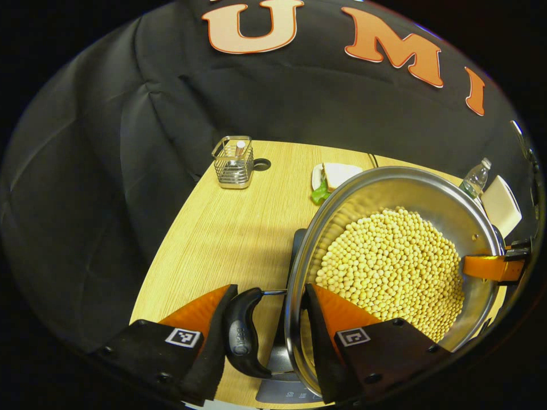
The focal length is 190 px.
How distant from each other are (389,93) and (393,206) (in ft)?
1.201

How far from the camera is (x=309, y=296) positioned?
4.40 inches

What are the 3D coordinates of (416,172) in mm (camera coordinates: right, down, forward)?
(163, -41, 156)

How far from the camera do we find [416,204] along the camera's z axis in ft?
0.593

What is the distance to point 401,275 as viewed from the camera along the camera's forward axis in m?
0.150

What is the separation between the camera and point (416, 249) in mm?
162

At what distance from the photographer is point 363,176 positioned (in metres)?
0.157

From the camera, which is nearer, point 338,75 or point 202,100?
point 338,75

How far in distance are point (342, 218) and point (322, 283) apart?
0.077m

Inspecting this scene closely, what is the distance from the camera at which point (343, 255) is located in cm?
17.3

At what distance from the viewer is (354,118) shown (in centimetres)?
40.1

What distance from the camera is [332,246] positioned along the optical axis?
0.587 ft

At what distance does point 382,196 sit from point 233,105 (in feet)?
1.499

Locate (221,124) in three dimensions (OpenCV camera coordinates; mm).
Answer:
(-155, -280, 491)

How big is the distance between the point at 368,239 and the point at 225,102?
50.1 cm

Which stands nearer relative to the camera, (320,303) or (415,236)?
(320,303)

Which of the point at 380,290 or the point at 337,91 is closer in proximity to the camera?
the point at 380,290

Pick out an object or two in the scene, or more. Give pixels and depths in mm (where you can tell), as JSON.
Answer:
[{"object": "steel pot", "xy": [402, 185], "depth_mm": 168}, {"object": "black induction cooktop", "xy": [297, 246]}, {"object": "wire basket", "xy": [233, 162]}, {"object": "black handle", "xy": [242, 335], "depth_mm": 78}]
